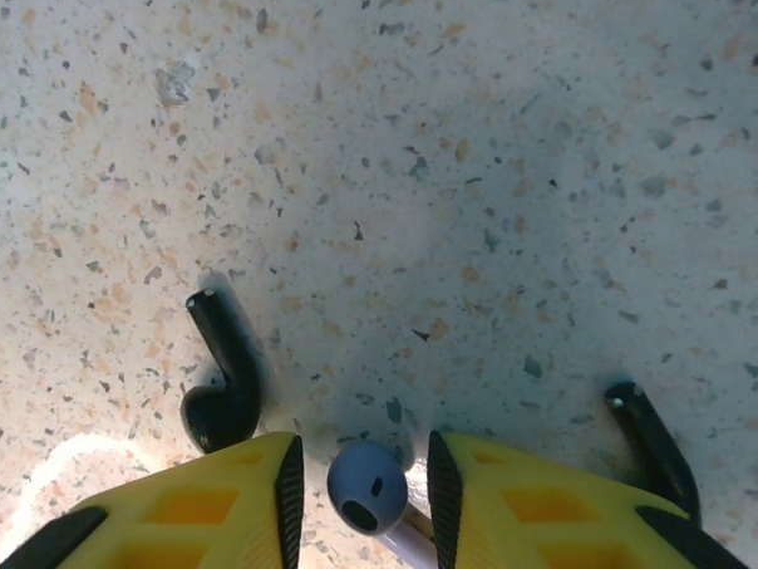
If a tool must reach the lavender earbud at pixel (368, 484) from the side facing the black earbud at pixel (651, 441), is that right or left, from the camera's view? right
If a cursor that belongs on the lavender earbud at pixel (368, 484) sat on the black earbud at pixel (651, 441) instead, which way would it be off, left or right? right
